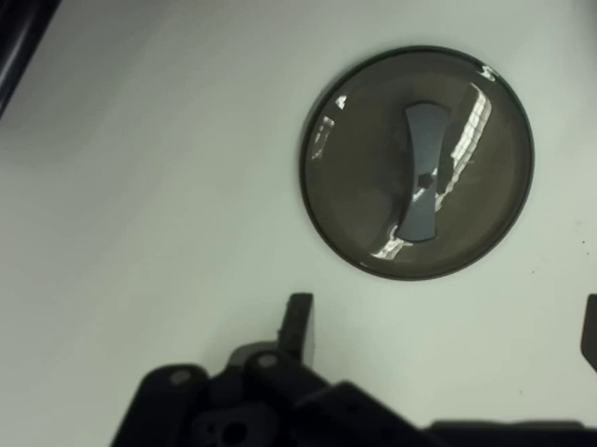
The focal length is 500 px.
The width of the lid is 4 inches.
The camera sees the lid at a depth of 9 inches.
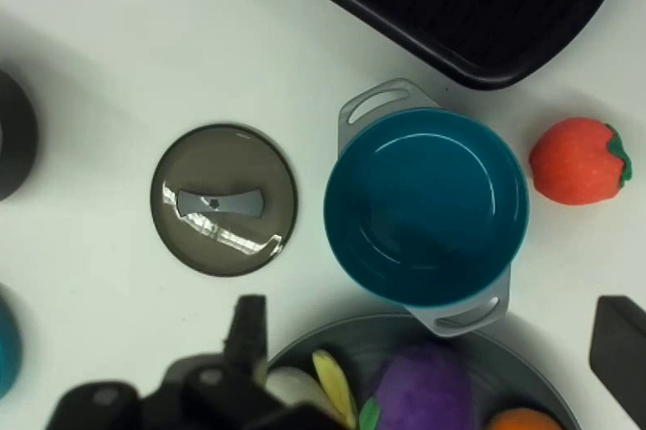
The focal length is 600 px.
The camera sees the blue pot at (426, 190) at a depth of 16 inches.
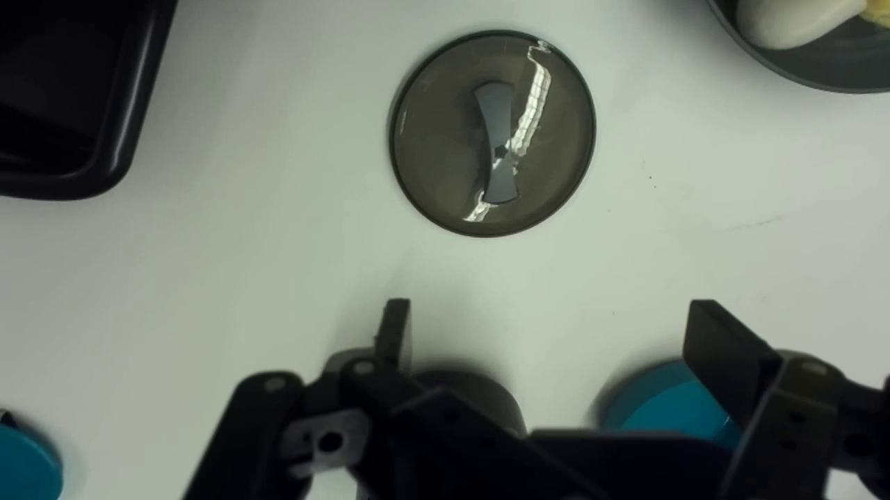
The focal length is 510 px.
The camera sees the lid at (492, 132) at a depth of 11 inches.
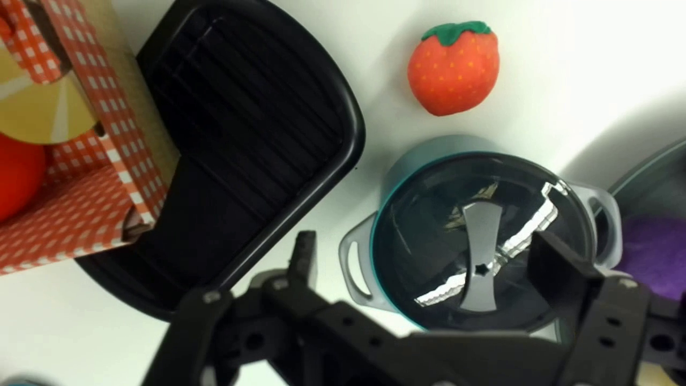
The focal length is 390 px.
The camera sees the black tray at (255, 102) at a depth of 11 inches.
